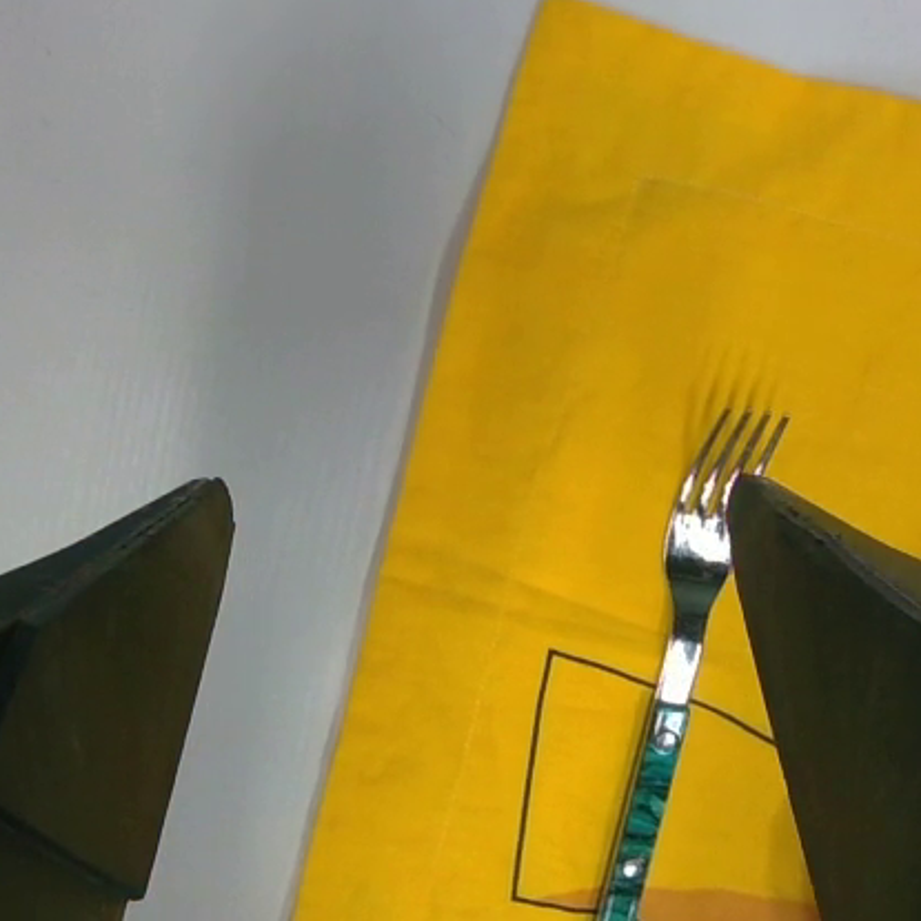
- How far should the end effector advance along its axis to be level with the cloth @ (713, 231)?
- It's 129 mm.
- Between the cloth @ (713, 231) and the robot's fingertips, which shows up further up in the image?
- The cloth @ (713, 231) is further up in the image.
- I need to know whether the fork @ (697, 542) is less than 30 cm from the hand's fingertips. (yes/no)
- Yes
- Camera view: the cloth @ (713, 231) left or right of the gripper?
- Right for the cloth @ (713, 231).
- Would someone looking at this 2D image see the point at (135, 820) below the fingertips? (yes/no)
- Yes.
